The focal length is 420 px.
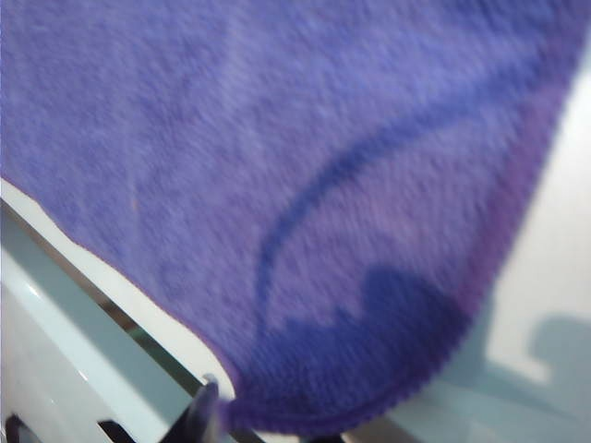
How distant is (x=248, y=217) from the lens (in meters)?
0.100

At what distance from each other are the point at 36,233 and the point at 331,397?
0.191 meters

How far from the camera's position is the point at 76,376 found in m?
0.264

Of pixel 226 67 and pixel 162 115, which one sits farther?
pixel 162 115

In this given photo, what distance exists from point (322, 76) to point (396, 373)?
60mm

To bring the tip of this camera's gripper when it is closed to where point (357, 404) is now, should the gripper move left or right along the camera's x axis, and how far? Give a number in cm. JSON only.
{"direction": "right", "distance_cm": 2.2}

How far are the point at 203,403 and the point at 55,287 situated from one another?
232 mm

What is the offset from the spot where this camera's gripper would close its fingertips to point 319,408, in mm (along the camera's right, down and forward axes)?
(13, 7, 2)

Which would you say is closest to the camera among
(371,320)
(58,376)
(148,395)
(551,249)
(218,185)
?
(551,249)

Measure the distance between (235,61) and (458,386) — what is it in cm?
7.9

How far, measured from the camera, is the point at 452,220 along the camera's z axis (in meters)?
0.067

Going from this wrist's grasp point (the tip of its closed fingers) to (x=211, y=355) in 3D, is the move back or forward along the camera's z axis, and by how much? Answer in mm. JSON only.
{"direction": "forward", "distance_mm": 48}

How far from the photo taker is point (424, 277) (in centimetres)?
7.3

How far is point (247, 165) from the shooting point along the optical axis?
9.4 centimetres

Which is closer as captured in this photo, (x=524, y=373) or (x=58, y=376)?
(x=524, y=373)

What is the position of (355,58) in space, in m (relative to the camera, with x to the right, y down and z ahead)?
(0.009, -0.026, 0.067)

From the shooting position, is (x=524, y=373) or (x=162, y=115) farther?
(x=162, y=115)

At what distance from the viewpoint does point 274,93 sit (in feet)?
0.270

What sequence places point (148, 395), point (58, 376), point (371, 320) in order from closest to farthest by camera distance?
1. point (371, 320)
2. point (148, 395)
3. point (58, 376)

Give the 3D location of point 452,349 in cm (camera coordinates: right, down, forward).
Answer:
(2.8, 2.4, 7.8)

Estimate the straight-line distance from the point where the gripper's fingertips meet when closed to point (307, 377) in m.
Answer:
0.012

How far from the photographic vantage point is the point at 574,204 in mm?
60

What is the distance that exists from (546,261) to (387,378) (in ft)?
0.130

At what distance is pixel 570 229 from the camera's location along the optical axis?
0.203 feet

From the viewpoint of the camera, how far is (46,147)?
0.533 ft

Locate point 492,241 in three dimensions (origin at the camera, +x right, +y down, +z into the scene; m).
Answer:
(0.030, 0.003, 0.066)

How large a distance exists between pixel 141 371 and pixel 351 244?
0.667 ft
